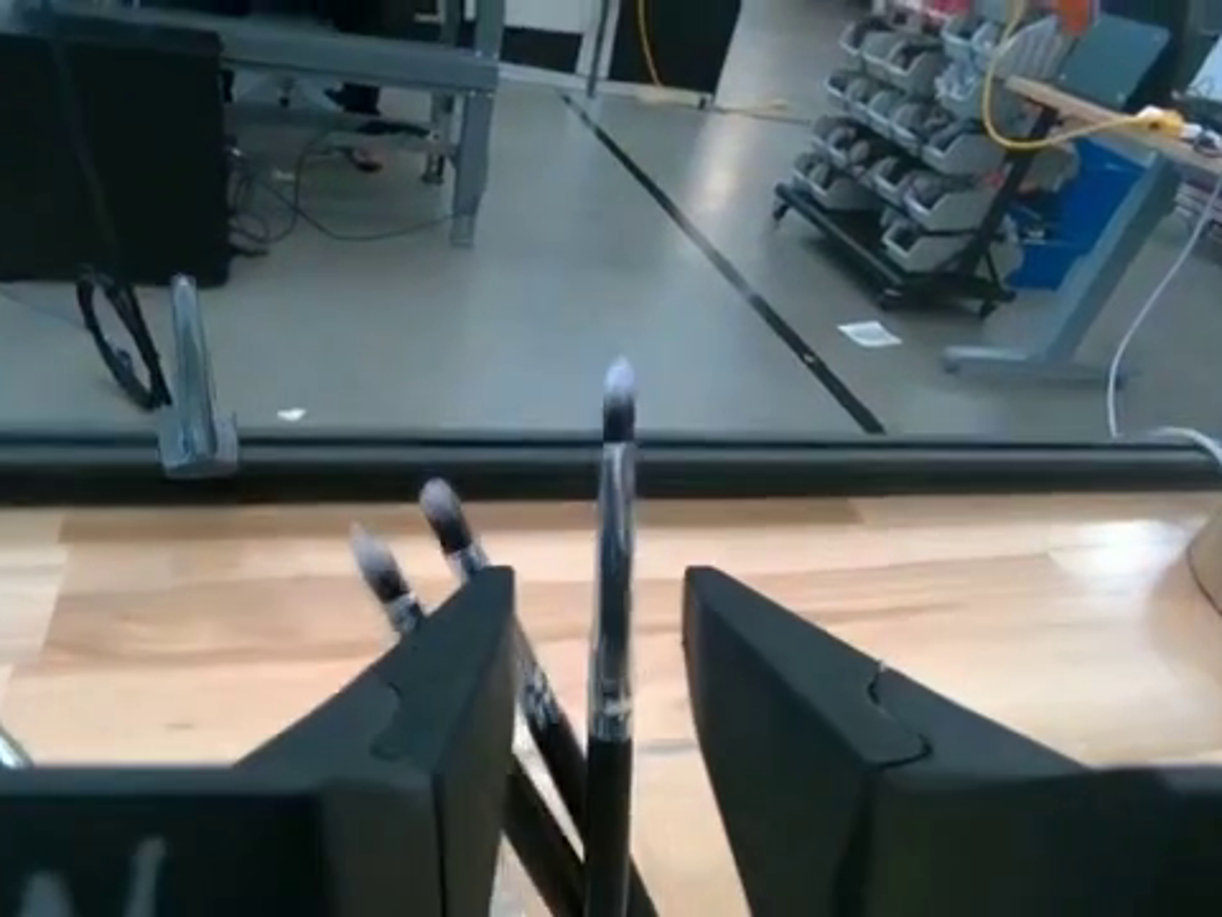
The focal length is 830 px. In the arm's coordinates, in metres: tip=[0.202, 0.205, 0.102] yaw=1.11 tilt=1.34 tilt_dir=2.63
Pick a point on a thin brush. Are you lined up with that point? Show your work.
Thin brush: at (548, 854)
Where the gripper would land if it went straight down: (600, 624)
Gap right in the image ≈ 0.001 m
Gap up in the image ≈ -0.012 m
Image right, in the arm's axes = (cos(yaw), sin(yaw)) = (cos(1.11), sin(1.11)) = (0.445, 0.896)
Image up, in the arm's axes = (-sin(yaw), cos(yaw)) = (-0.896, 0.445)
Move = gap right * image right + gap up * image up = 0.001 * (0.445, 0.896) + (-0.012) * (-0.896, 0.445) = (0.011, -0.004) m
Goal = tip + move = (0.202, 0.205) + (0.011, -0.004) = (0.213, 0.201) m
Distance to move = sqrt(0.011^2 + (-0.004)^2) = 0.012 m
Lined up (within 0.02 m)? 0.012 < 0.02, so yes
